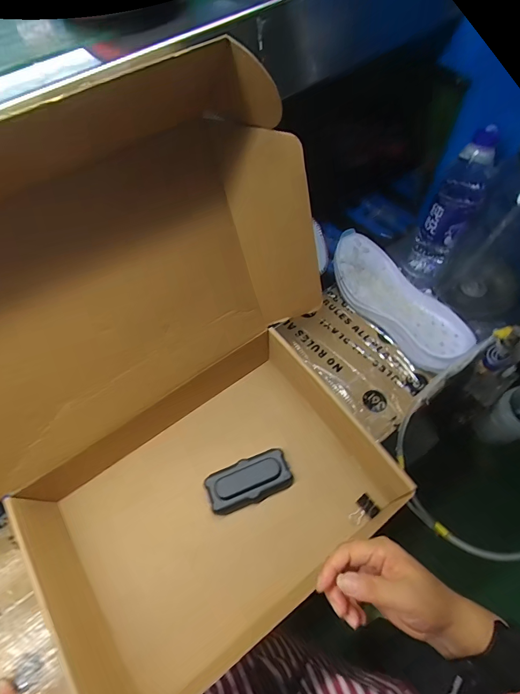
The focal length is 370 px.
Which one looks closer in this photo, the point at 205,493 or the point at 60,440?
the point at 60,440

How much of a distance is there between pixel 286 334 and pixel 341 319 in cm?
9.5

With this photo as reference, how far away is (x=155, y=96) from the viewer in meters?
0.282

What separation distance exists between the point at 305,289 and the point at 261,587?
34.2 centimetres

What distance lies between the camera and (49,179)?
0.302m

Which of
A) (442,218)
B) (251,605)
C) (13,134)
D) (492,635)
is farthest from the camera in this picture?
(442,218)

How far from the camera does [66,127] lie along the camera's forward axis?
287 mm

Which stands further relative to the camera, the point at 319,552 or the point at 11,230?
the point at 319,552

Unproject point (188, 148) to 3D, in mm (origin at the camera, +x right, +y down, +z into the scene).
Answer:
(-62, -172, 322)

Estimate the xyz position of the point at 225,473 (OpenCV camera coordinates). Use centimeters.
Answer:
(-4.4, 16.1, 47.1)

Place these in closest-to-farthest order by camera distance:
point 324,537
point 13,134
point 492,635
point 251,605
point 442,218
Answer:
point 13,134 → point 492,635 → point 251,605 → point 324,537 → point 442,218

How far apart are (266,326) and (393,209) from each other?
47.2cm

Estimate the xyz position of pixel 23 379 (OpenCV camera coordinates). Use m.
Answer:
(-0.236, 0.033, 0.371)

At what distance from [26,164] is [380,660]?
0.831 metres

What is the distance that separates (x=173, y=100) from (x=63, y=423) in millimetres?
338

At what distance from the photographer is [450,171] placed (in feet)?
1.824

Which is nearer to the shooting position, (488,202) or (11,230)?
(11,230)

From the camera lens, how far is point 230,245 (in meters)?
0.408

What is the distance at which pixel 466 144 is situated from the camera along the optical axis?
19.61 inches

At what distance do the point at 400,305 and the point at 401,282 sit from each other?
0.128ft

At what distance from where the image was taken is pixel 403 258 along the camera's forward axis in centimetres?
68.8

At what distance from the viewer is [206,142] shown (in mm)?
320

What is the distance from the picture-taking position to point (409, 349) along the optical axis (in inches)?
21.75
